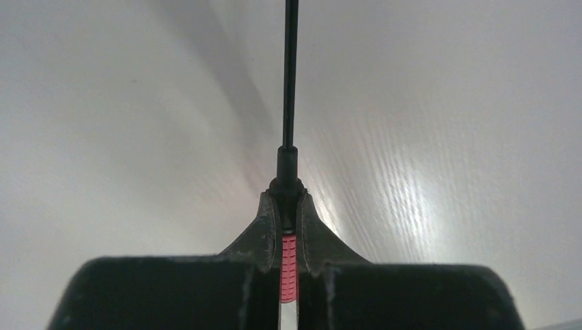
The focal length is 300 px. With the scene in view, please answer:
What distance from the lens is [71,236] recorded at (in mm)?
204

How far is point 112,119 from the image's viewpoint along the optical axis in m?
0.155

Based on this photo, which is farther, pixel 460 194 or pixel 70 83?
pixel 460 194

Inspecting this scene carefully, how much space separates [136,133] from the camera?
0.528 ft

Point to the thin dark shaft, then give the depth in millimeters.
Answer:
[291,76], 139 millimeters

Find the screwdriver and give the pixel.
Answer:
(288, 264)

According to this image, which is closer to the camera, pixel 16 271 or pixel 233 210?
pixel 233 210

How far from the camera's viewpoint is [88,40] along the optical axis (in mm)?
132

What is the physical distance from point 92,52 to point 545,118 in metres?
0.250

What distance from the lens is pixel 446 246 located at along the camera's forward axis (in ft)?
0.791

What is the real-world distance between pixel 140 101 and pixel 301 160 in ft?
0.306

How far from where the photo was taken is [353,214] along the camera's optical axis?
0.213 meters

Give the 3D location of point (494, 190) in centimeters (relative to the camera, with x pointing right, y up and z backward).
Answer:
(14.4, -1.8, -20.9)

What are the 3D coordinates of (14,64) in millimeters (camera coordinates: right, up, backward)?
(-129, 47, -135)

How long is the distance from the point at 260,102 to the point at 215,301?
0.441 ft

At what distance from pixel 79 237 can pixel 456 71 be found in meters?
0.261

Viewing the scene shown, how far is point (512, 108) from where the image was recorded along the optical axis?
0.171 m

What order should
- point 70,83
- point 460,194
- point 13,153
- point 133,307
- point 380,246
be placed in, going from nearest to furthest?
1. point 133,307
2. point 70,83
3. point 13,153
4. point 460,194
5. point 380,246

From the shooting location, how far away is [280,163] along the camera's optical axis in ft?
0.436
